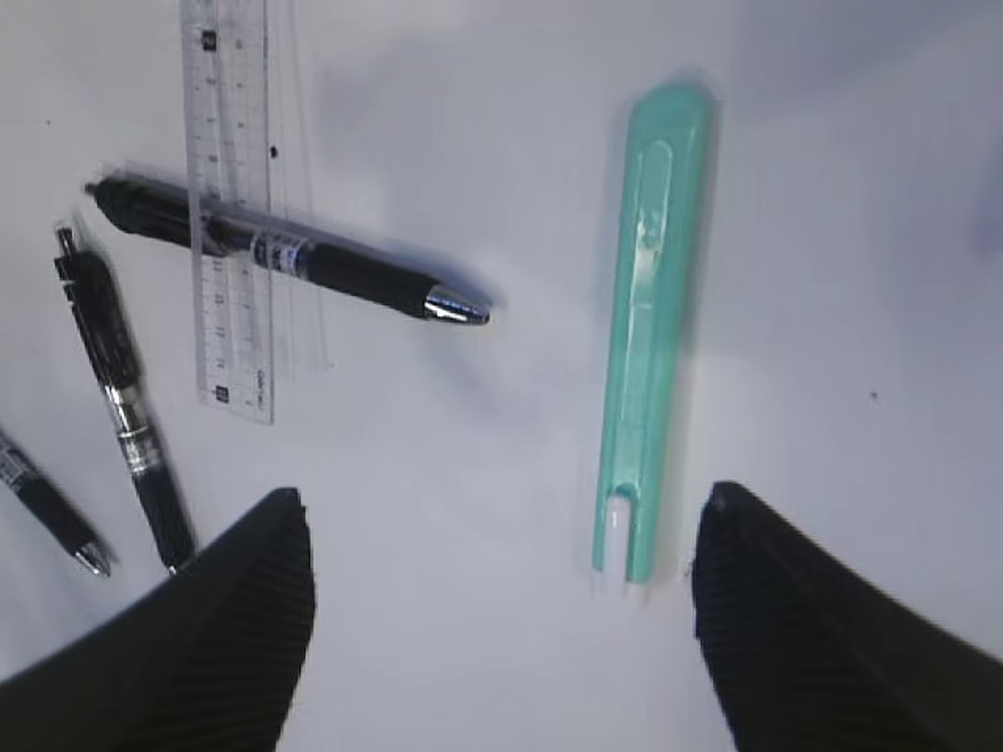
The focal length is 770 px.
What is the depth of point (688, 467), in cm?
19.2
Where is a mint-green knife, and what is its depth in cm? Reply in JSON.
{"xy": [652, 323], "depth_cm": 17.3}
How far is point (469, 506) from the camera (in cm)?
23.3
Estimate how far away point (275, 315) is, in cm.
24.3
